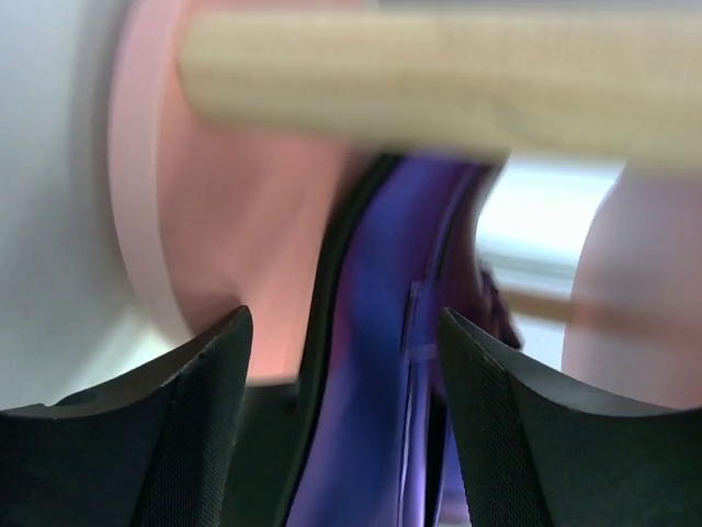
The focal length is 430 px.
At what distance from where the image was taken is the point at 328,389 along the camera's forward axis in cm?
19.7

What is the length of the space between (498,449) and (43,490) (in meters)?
0.078

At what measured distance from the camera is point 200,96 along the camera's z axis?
0.108 metres

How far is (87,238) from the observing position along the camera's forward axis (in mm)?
121

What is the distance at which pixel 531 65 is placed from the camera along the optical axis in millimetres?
78

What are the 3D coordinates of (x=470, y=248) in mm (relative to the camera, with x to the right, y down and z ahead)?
(54, -8, 197)

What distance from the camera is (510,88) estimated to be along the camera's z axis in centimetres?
8.1

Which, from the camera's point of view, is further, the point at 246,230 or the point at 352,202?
the point at 352,202

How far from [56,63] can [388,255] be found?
13.7cm

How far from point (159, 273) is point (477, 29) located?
0.097 metres

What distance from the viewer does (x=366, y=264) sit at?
0.200 metres

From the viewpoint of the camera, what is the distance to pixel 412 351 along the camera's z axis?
0.618ft

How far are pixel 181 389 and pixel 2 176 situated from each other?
0.219ft

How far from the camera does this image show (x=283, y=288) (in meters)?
0.176

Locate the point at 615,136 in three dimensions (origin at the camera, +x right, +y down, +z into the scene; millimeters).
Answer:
(50, -24, 80)

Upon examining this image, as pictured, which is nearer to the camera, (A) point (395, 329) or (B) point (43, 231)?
(B) point (43, 231)

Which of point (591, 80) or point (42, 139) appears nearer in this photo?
point (591, 80)

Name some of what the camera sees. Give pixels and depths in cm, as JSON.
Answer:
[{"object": "purple shoe", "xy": [373, 384], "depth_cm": 19.1}]
